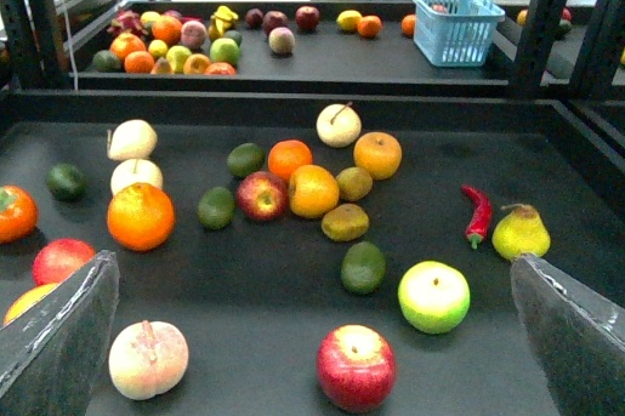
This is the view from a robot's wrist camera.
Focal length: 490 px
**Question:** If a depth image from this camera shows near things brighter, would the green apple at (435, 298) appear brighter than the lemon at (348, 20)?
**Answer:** yes

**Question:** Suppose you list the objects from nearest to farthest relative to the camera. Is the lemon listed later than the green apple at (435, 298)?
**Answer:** yes

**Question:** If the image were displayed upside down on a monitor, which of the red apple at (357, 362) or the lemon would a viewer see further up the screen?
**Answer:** the red apple

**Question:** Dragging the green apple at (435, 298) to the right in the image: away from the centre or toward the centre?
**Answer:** away from the centre

